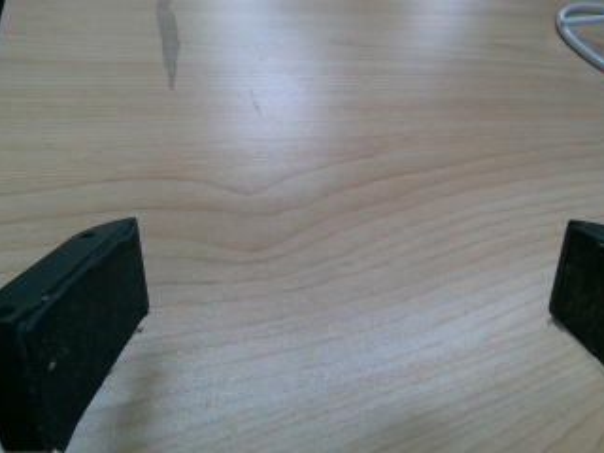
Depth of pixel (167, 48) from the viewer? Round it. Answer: 8 inches.
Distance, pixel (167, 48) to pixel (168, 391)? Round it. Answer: 6 inches.
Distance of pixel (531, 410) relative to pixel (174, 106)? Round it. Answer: 7 inches.
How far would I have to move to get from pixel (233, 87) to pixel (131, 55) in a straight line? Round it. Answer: 2 inches.
